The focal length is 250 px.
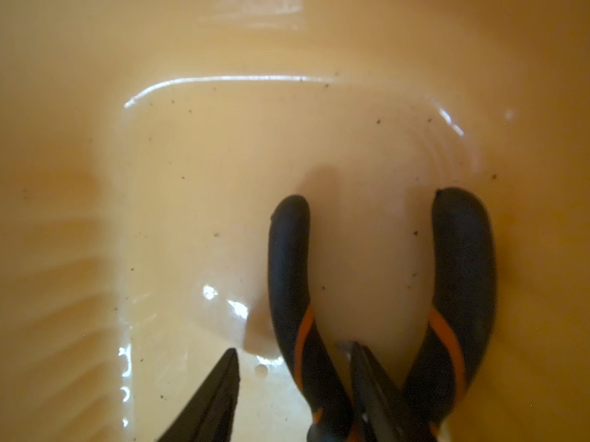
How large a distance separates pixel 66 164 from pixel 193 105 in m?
0.053

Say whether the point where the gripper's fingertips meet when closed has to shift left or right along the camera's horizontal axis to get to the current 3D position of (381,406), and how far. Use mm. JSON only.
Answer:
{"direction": "right", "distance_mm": 20}

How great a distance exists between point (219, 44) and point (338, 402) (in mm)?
122

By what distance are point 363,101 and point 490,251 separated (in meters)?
0.057

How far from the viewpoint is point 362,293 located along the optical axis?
0.095 metres

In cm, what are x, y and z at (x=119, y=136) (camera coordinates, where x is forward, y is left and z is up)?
(9.8, 6.8, 3.1)

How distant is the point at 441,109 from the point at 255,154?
65 mm

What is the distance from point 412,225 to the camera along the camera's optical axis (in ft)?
0.289

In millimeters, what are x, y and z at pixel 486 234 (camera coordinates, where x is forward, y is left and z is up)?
(64, -51, -3)

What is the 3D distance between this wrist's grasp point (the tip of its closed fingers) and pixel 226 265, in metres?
0.047

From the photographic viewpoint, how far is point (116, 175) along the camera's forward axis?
102 millimetres

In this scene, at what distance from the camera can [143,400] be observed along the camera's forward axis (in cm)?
12.5

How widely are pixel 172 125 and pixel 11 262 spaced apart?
71 millimetres

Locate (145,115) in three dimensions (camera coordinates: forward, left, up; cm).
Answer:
(9.5, 5.6, 3.7)

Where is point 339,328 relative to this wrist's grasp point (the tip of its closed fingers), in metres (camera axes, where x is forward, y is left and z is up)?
(0.004, -0.015, 0.010)

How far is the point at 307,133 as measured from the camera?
8.7 centimetres

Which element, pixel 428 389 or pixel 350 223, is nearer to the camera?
pixel 428 389

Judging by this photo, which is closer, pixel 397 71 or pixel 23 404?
pixel 397 71

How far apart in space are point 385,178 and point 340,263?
3.4 cm

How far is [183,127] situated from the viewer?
94mm

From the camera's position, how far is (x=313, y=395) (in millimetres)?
84

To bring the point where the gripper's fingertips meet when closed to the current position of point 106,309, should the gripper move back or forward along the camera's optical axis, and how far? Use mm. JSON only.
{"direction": "forward", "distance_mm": 22}

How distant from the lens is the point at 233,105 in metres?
0.089

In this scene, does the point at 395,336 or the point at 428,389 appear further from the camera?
the point at 395,336

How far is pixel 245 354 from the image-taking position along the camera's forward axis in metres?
0.109
